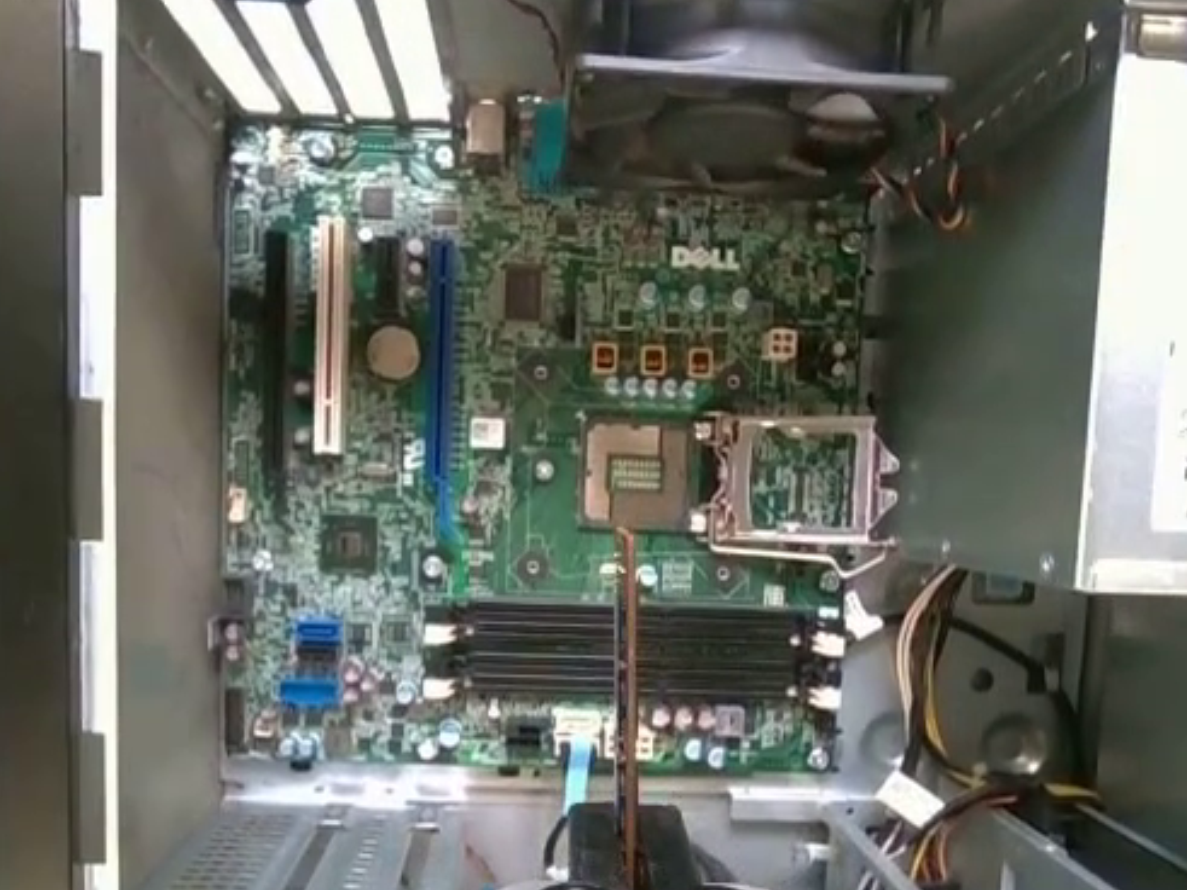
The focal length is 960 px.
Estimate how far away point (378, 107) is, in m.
0.344
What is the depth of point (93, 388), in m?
0.216
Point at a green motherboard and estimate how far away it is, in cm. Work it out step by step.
Location: (525, 347)
Opposite edges: (529, 765), (548, 193)
Size in pixels = √((548 − 529)² + (765 − 193)²) = 572 px
Physical size ≈ 22.3 cm
Depth = focal length × physical size ÷ size in pixels = 960 × 22.3 ÷ 572 = 37.4 cm
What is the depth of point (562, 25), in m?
0.253
